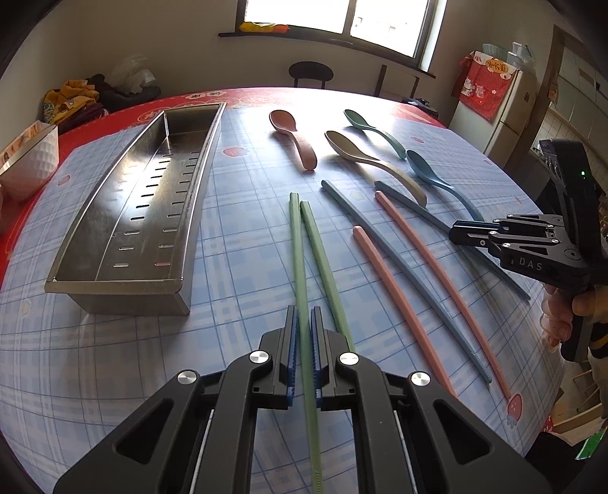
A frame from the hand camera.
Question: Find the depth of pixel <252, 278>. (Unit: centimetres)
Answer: 14.4

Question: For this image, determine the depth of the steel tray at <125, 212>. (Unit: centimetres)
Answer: 16.3

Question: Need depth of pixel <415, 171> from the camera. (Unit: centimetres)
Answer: 26.3

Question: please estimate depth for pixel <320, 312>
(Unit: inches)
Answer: 4.4

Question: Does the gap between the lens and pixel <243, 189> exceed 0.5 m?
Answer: No

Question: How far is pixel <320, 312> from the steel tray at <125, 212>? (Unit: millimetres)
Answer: 185

